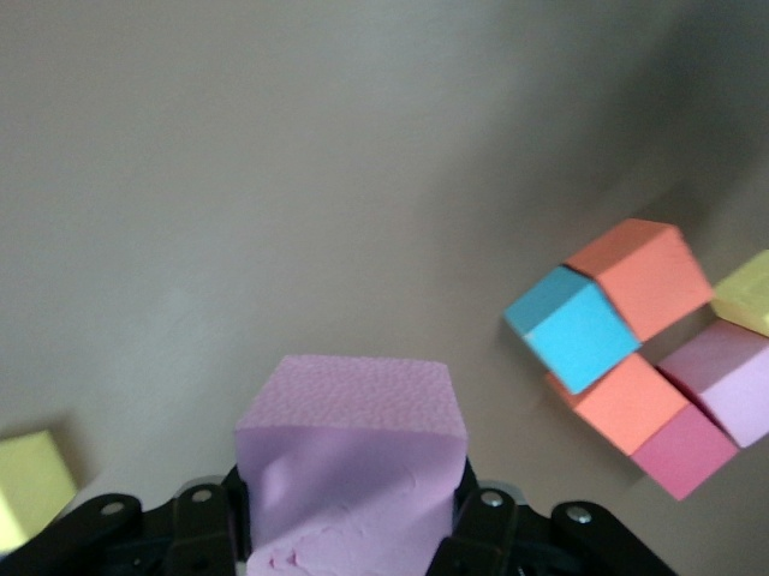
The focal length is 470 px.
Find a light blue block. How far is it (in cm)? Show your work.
Position in the image: (565, 317)
Opposite edges: (537, 285), (607, 370)
Size in the image = √((607 - 537)² + (370 - 285)²) = 110 px
Physical size ≈ 8.0 cm
Depth = focal length · physical size / size in the image = 470 · 8.0 / 110 = 34.2 cm
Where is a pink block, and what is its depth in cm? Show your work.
Position in the image: (690, 449)
Opposite edges: (657, 480), (712, 425)
Size in the image = √((712 - 657)² + (480 - 425)²) = 78 px
Physical size ≈ 5.8 cm
Depth = focal length · physical size / size in the image = 470 · 5.8 / 78 = 34.9 cm
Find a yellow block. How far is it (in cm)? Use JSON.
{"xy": [36, 480], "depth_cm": 37.6}
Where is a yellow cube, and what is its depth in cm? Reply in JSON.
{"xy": [740, 303], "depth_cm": 34.7}
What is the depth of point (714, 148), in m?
0.350
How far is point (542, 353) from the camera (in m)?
0.327
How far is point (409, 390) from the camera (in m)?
0.138
